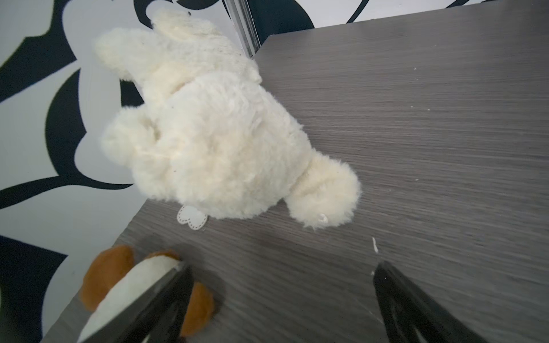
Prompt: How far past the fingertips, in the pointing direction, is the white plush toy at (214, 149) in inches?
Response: 1.4

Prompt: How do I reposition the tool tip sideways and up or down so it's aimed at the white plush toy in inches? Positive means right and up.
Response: [-1.4, 1.9]

